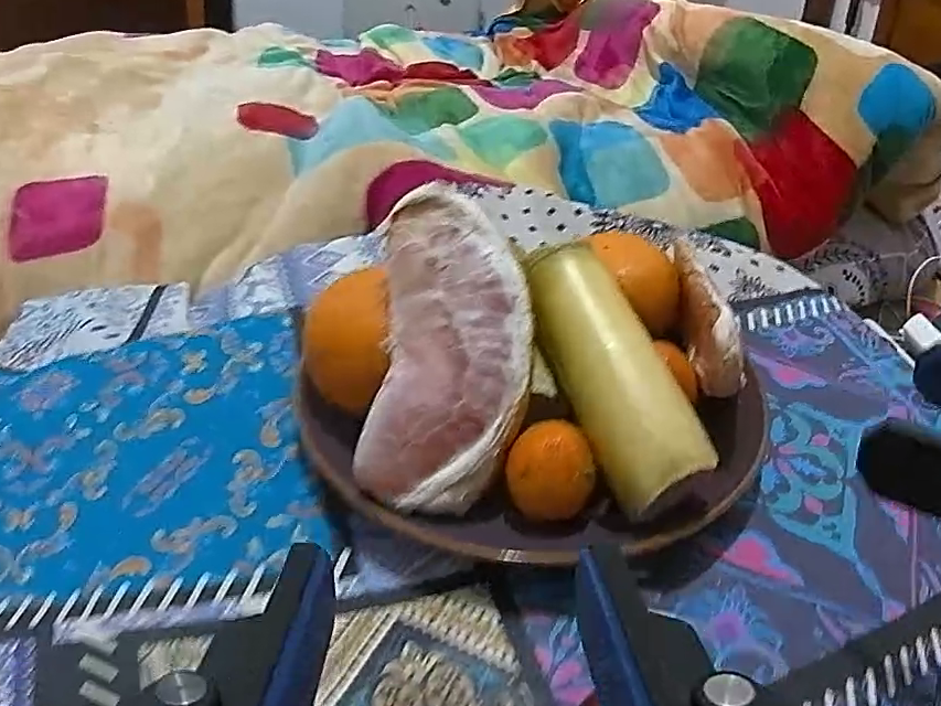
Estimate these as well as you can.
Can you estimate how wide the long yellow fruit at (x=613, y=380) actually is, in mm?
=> 36
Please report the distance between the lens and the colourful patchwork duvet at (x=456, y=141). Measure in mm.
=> 610
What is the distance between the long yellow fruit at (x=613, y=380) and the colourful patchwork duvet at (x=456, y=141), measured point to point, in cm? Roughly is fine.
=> 45
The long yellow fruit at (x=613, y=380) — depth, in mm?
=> 222
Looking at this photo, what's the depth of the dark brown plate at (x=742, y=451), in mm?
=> 242
